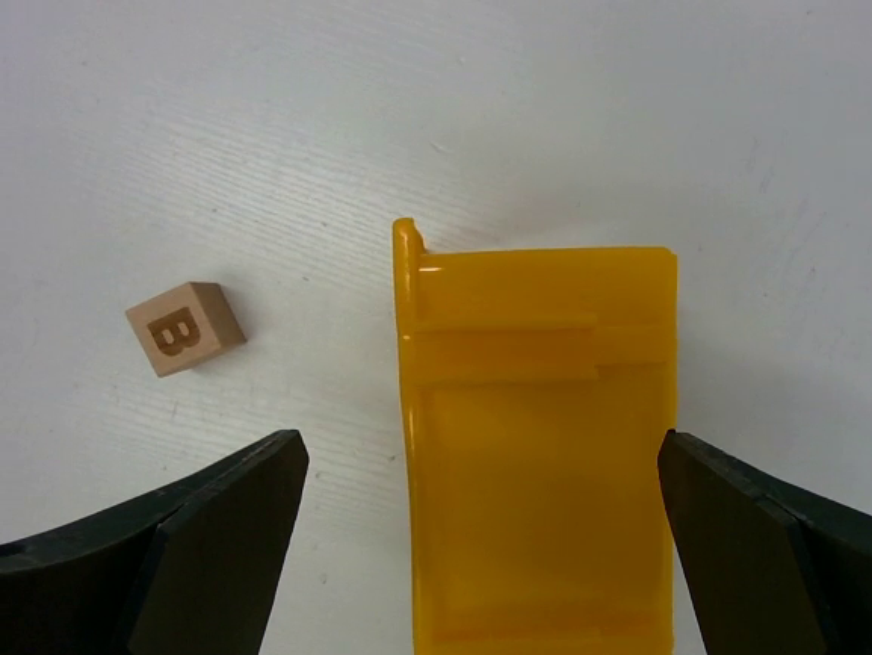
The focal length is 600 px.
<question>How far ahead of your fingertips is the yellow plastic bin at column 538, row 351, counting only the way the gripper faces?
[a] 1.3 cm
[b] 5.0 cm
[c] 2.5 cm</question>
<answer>c</answer>
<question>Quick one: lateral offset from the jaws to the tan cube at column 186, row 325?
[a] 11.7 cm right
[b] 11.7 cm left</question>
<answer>b</answer>
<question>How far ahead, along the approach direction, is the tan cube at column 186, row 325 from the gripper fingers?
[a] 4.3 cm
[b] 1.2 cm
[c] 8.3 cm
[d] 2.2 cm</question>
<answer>c</answer>
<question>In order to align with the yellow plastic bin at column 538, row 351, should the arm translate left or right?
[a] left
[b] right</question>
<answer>b</answer>
